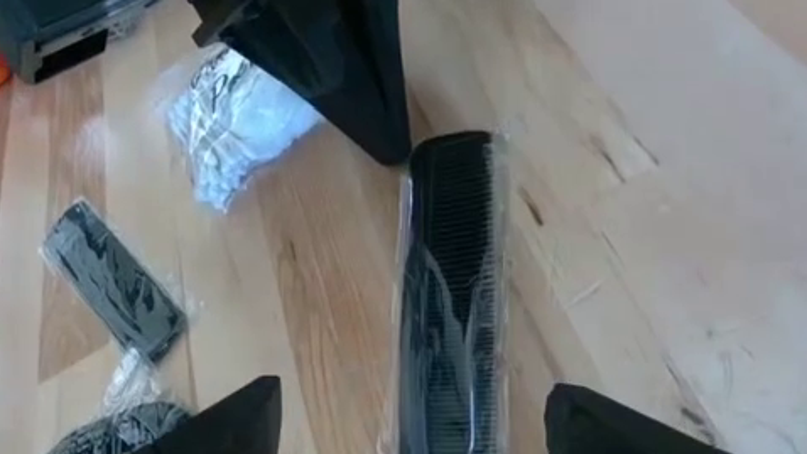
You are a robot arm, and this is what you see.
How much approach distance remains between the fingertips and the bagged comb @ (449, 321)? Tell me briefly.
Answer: Roughly 6.3 cm.
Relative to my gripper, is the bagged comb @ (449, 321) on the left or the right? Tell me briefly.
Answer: Should be right.
